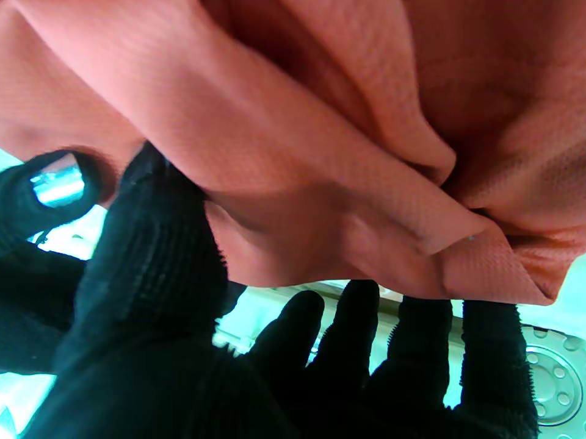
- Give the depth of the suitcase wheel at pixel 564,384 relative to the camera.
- roughly 15.2 centimetres
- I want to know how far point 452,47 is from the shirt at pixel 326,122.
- roughly 2.8 centimetres
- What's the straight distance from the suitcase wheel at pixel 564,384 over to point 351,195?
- roughly 15.9 centimetres
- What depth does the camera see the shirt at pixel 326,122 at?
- roughly 6.4 centimetres
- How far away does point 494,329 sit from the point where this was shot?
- roughly 10.5 centimetres
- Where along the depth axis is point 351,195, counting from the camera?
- roughly 7.6 centimetres
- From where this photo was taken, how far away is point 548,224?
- roughly 7.8 centimetres
